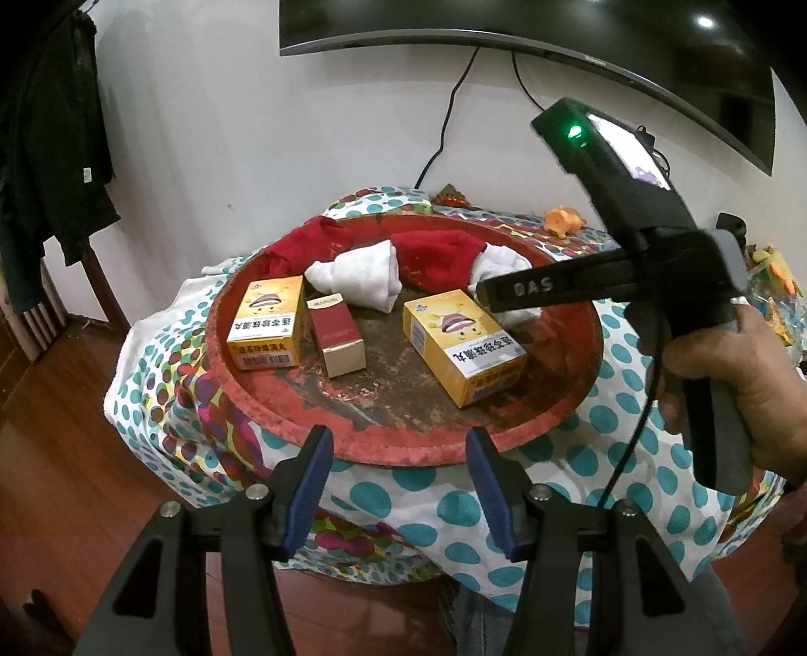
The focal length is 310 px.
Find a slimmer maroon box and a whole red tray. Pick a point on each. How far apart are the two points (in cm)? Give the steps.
Slimmer maroon box: pixel (337, 335), depth ≈ 20.5 cm
Whole red tray: pixel (391, 413), depth ≈ 19.5 cm
Difference across the image ≈ 6.1 cm
Depth difference = 20.5 - 19.5 = 1.0 cm
Distance = √(difference across the image² + depth difference²) = √(6.1² + 1.0²) = 6.2 cm
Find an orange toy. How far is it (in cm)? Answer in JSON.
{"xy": [564, 222], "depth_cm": 41.2}
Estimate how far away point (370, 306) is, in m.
0.258
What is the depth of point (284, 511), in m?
0.069
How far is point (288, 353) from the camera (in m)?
0.212
